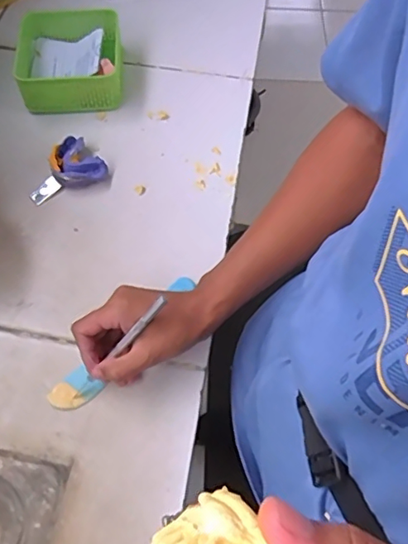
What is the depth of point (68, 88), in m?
0.68
